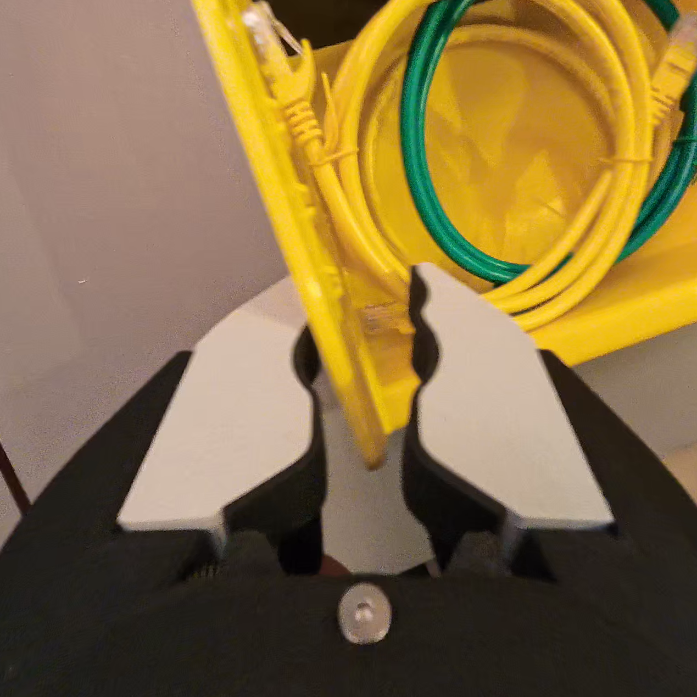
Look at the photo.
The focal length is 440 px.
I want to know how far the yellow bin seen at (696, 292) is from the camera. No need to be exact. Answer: 15 cm
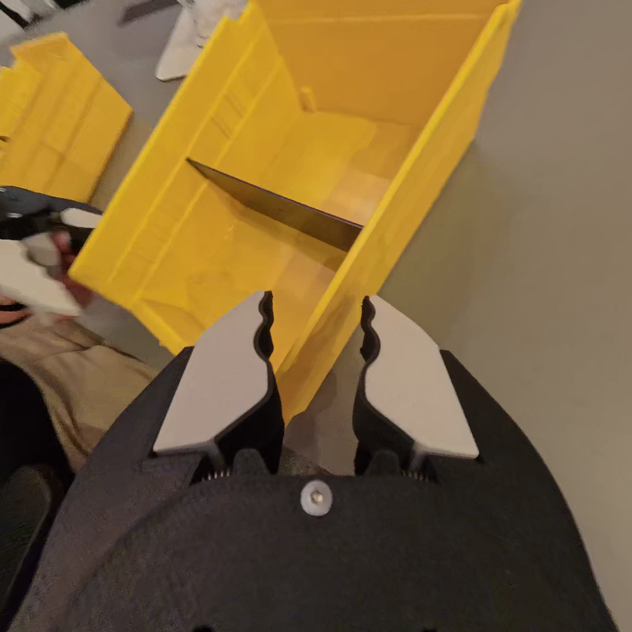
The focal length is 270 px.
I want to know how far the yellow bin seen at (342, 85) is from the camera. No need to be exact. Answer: 24 cm
